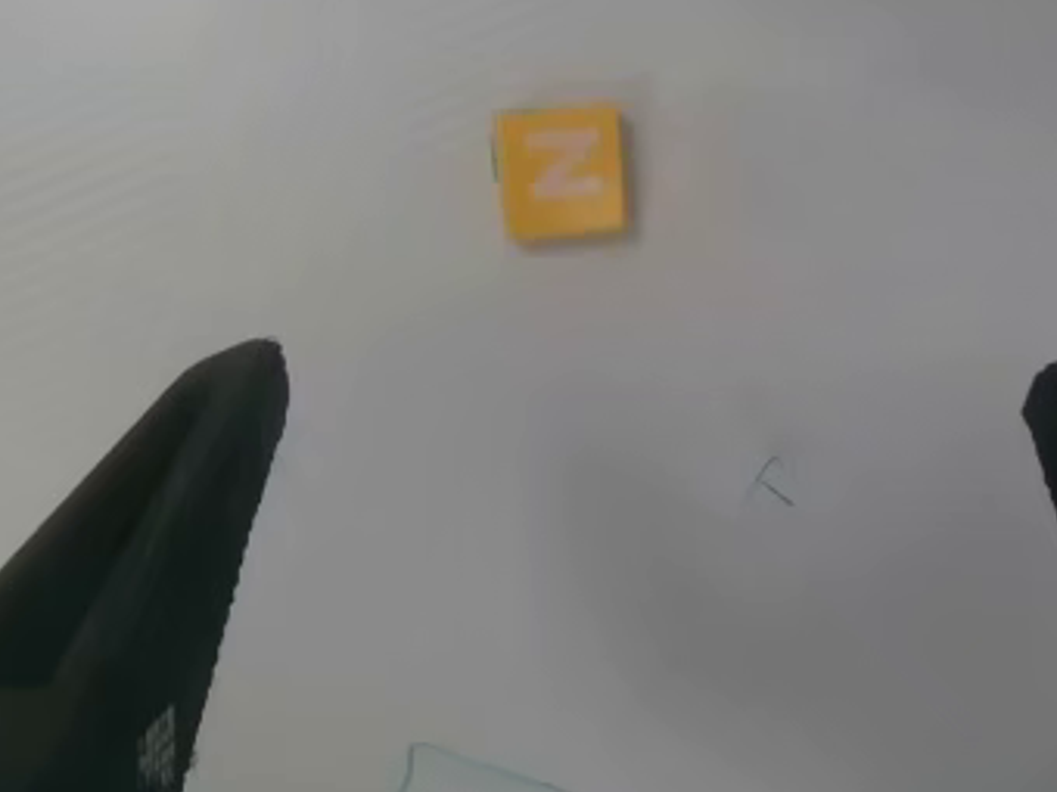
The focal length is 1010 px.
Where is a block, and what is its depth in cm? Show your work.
Location: (561, 144)
Endpoints: (555, 110), (566, 237)
Size in the image = sqrt((566 - 555)**2 + (237 - 110)**2) = 127 px
Real size ~ 3.0 cm
Distance from the camera = focal length * real size / size in the image = 1010 * 3.0 / 127 = 23.9 cm
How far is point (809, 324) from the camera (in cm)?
26.9
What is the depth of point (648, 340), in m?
0.267
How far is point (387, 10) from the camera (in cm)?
24.4
